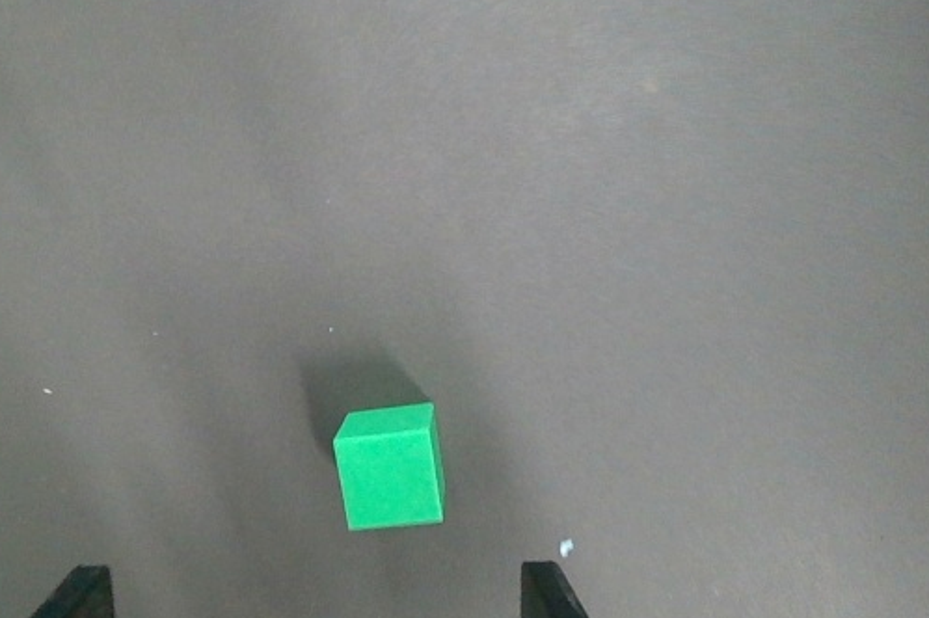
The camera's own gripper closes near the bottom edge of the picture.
[request] How much lateral travel brings the tool tip in line with the green cube @ (x=386, y=445)?
[reply] 1.7 cm right
[request] Forward gap along the gripper's pointing direction between gripper tips and the green cube @ (x=386, y=445)?
[reply] 8.7 cm
[request] In the end effector frame, what up/down move lines me up with the green cube @ (x=386, y=445)?
[reply] 1.9 cm up
